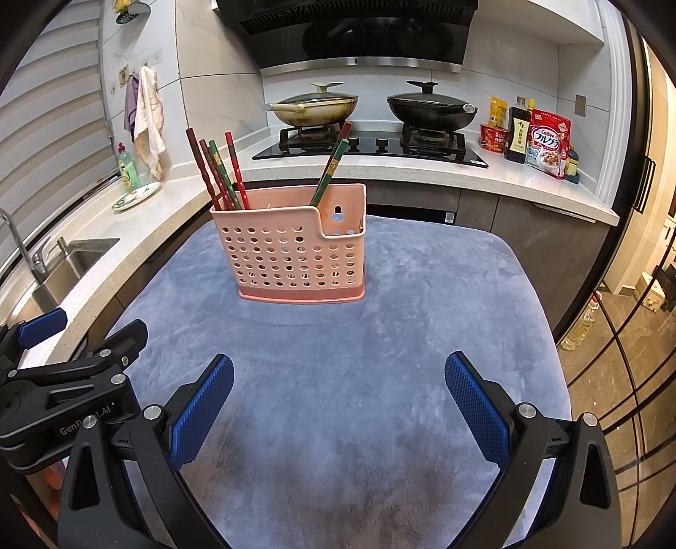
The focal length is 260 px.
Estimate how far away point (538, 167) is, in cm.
70.1
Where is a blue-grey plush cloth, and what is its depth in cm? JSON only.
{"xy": [339, 439], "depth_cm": 22.3}
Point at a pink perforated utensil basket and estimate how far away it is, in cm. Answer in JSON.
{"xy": [290, 252], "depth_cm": 30.6}
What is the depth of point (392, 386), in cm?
26.4
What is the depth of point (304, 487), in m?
0.186
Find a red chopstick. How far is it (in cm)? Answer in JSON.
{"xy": [189, 132], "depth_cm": 22.2}
